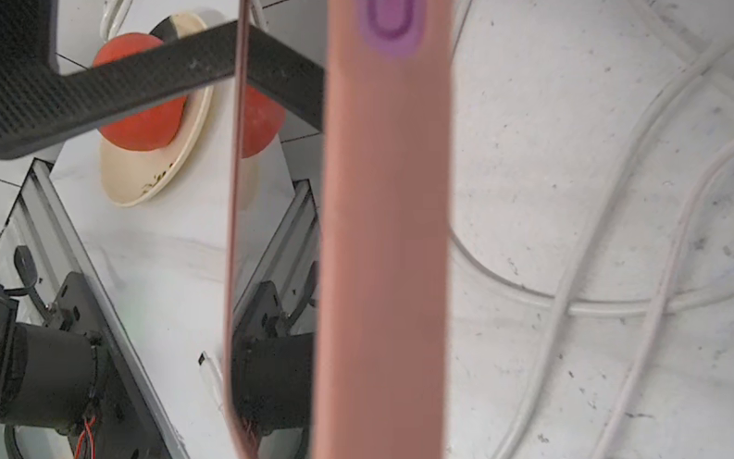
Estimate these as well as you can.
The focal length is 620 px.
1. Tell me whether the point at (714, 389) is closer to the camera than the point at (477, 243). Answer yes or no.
yes
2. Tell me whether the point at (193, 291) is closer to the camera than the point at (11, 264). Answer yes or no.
yes
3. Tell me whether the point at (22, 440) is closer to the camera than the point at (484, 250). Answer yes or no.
no
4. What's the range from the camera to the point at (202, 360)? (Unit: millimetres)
approx. 372 mm
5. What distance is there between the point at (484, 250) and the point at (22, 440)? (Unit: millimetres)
approx. 424 mm
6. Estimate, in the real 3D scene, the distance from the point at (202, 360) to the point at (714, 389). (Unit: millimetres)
approx. 264 mm
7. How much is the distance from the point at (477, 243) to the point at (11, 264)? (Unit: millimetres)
approx. 537 mm
